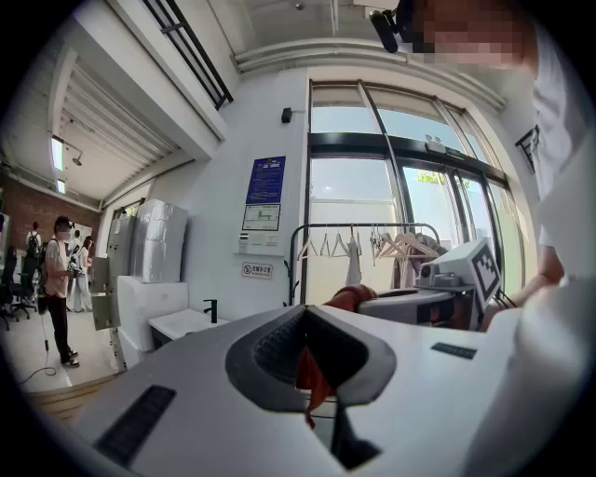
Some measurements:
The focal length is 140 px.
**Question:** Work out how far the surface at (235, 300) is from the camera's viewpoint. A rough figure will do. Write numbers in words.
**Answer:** One hundred centimetres

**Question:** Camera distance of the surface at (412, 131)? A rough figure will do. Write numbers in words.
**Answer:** One hundred thirty-three centimetres

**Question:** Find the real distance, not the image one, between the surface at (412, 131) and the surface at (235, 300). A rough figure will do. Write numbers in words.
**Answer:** Two hundred eighty-six centimetres

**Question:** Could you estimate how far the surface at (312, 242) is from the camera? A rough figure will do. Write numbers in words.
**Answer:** One hundred two centimetres

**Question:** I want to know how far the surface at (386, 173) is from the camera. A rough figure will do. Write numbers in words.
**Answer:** One hundred thirty-seven centimetres

